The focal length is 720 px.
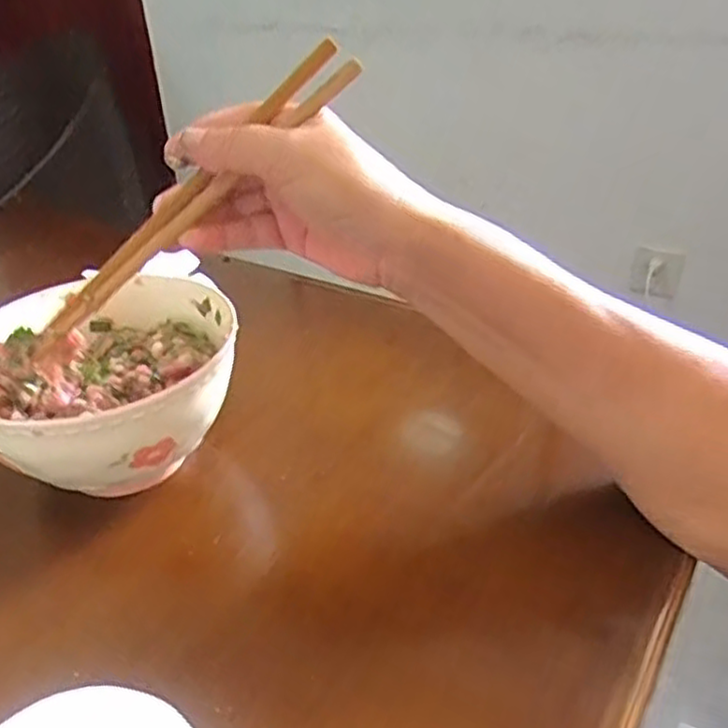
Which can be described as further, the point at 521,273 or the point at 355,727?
the point at 521,273

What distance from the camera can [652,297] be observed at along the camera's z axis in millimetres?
1561

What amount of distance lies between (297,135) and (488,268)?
10.5 cm

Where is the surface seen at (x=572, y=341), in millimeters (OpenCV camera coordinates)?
(96, -11, 332)

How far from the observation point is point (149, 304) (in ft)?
1.46

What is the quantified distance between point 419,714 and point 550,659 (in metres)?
0.06

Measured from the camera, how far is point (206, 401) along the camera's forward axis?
1.201ft

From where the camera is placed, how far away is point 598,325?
0.33 m

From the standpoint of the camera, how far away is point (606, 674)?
0.954 ft

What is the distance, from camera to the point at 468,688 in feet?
0.95

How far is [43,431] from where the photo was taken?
0.32m

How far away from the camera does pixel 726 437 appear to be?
12.59 inches

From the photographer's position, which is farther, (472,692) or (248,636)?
(248,636)

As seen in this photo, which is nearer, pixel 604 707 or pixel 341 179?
pixel 604 707

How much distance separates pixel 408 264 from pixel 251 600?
0.568ft

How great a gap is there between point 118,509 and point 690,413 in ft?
0.98

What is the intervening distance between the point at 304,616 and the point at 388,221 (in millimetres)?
183

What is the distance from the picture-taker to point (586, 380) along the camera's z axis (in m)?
0.34

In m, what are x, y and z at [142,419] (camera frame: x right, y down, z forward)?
(-0.104, 0.026, 0.338)

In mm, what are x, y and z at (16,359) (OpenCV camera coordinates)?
(-177, -2, 367)

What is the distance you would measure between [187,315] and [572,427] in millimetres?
231
